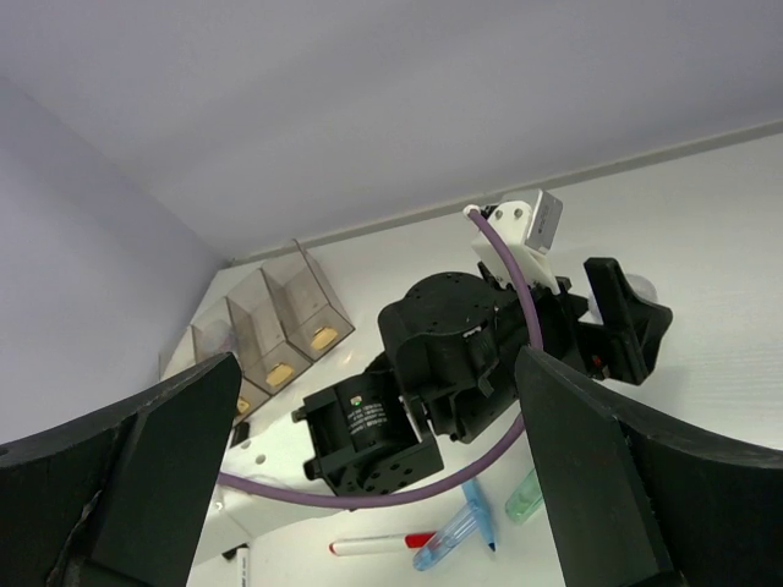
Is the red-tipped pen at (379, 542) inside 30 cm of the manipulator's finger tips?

no

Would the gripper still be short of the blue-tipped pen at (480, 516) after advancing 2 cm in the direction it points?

yes

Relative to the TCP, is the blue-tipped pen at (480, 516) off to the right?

yes

